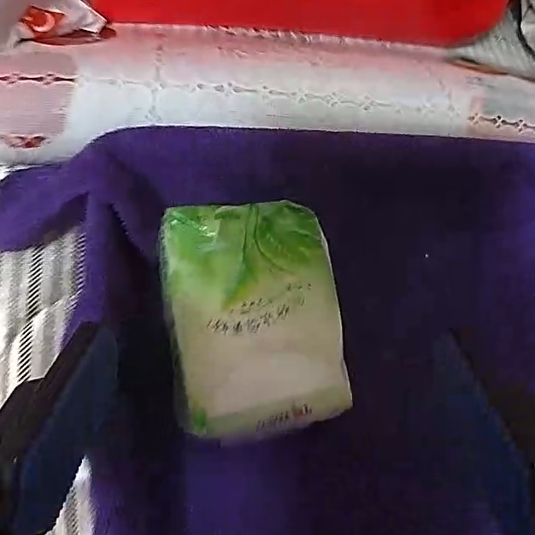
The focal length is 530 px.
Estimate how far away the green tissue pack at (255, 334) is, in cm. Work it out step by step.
Real size ≈ 7.5 cm
Edge pixels: (236, 205), (271, 435)
Size in the image = √((271 − 236)² + (435 − 205)²) = 233 px
Distance from the camera = focal length × real size ÷ size in the image = 530 × 7.5 ÷ 233 = 17.1 cm
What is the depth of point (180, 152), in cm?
17.7
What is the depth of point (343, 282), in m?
0.20
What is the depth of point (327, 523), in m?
0.15
